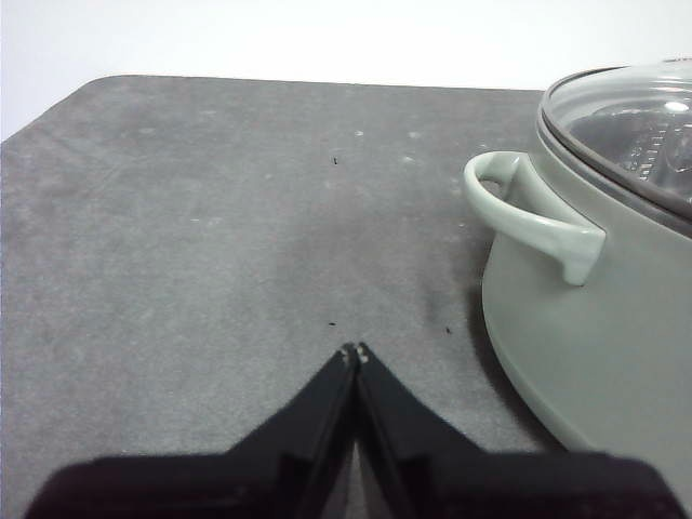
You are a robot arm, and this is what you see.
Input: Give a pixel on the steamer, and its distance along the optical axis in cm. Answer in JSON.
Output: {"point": [584, 346], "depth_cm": 19.6}
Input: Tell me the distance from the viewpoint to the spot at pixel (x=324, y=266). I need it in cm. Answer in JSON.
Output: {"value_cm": 35.5}
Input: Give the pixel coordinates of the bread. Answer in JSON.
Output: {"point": null}
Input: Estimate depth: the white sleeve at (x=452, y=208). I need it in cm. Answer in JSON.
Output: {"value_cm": null}
